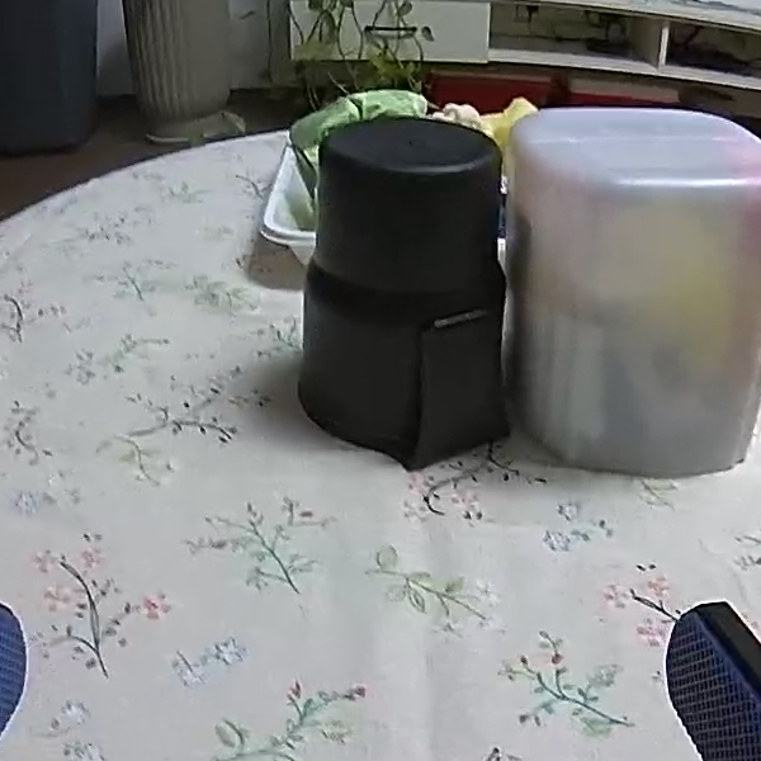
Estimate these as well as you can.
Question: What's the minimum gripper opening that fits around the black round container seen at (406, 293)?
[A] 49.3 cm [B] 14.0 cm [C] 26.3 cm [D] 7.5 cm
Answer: D

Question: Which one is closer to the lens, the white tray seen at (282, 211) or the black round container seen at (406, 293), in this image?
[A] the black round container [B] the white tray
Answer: A

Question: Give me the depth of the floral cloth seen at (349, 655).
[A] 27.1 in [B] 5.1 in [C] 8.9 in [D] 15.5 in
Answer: C

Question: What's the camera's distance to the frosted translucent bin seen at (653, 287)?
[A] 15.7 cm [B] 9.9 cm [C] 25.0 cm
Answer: C

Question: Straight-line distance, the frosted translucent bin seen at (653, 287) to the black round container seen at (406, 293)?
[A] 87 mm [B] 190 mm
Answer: A

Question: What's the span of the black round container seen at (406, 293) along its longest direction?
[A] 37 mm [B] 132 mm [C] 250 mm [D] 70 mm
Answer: B

